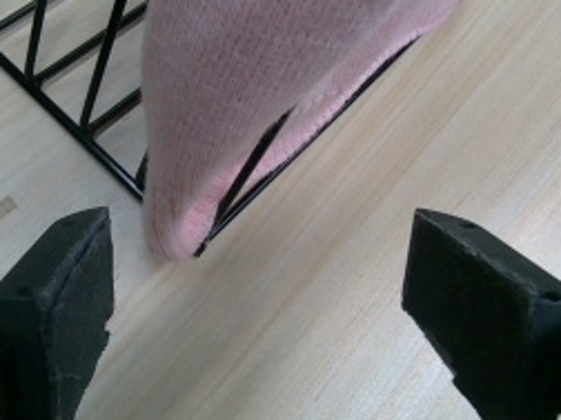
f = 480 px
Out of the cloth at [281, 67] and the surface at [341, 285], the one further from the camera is the surface at [341, 285].
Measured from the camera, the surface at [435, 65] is 0.24 metres away.
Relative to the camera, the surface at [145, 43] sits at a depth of 0.10 metres.
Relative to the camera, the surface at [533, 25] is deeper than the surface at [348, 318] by 0.08 metres.
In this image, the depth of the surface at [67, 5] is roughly 0.20 metres.
